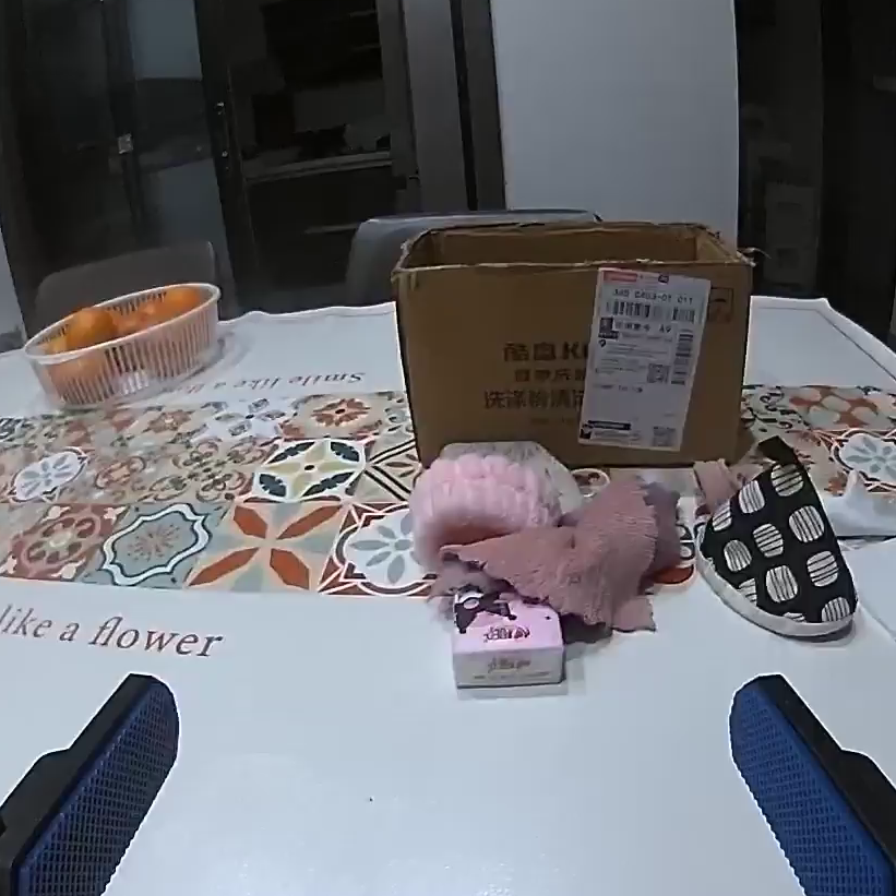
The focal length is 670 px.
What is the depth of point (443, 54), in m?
1.466
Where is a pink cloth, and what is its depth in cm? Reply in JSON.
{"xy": [585, 568], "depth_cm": 32.5}
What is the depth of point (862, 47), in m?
2.269
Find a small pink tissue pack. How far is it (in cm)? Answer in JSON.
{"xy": [513, 642], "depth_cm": 30.4}
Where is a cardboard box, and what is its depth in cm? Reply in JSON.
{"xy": [494, 307], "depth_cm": 41.8}
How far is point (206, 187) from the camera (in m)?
1.710
